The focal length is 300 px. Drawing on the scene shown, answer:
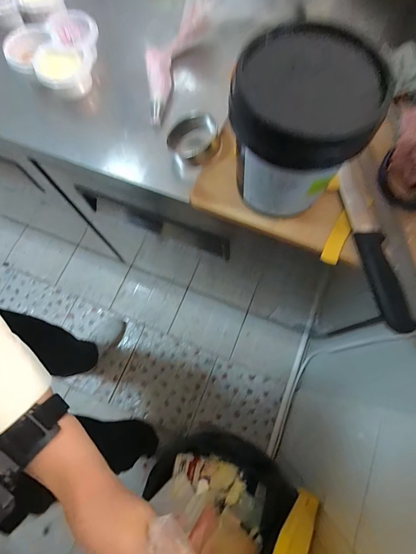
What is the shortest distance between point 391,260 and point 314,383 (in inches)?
26.33

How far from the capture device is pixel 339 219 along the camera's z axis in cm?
38.5

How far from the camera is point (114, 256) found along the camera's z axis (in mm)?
1161

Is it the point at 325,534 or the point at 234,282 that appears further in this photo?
the point at 234,282

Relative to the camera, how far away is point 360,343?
679mm

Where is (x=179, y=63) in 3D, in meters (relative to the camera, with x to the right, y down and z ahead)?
(-0.048, -0.362, 0.511)

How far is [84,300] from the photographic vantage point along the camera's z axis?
1173 mm

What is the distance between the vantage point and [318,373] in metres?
0.918

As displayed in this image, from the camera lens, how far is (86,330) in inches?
45.40

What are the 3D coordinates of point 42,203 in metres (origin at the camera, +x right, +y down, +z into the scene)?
(-0.705, -0.316, 1.287)

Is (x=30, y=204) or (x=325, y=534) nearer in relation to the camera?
(x=325, y=534)

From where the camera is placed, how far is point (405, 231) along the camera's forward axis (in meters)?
0.386

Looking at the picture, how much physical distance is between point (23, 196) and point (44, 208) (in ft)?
0.330

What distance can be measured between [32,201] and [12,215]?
0.325 feet

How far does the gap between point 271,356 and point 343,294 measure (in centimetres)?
35.0

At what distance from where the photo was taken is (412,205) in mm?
392

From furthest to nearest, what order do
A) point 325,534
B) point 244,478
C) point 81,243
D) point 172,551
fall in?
1. point 81,243
2. point 244,478
3. point 325,534
4. point 172,551

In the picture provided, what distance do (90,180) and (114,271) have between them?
2.289 feet

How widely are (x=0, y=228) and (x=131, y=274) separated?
0.580m

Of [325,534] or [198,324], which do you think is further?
[198,324]

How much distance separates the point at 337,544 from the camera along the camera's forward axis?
0.495 metres

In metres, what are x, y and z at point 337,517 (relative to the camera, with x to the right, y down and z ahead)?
(0.227, 0.421, 0.527)

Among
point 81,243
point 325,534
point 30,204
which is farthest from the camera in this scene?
point 30,204
